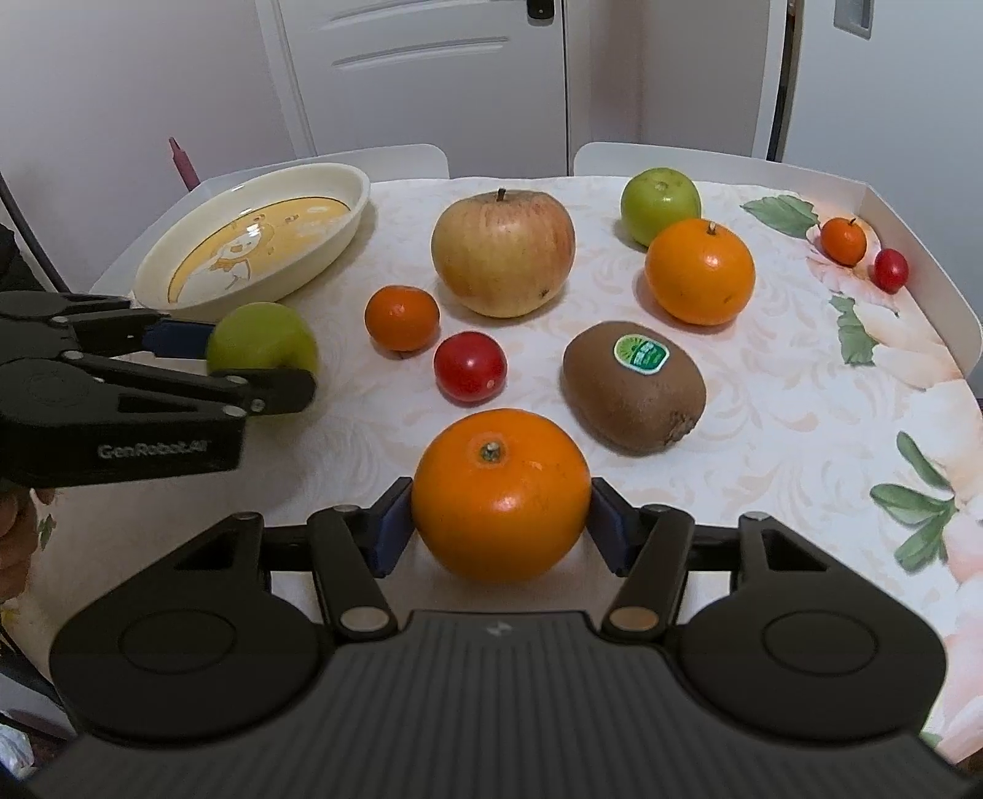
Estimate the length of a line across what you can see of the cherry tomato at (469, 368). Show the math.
Actual span ~ 3.2 cm
Edges: (435, 375), (507, 362)
Span in pixels = sqrt((507 - 435)**2 + (375 - 362)**2) = 73 px
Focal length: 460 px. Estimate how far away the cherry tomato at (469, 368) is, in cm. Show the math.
Distance from the camera = focal length * actual span / span in pixels = 460 * 3.2 / 73 = 20.2 cm
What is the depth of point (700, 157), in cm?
30.6
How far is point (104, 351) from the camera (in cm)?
14.4
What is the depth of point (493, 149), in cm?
115.3
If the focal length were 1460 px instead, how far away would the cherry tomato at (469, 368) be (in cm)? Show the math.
Distance from the camera = focal length * actual span / span in pixels = 1460 * 3.2 / 73 = 64.0 cm
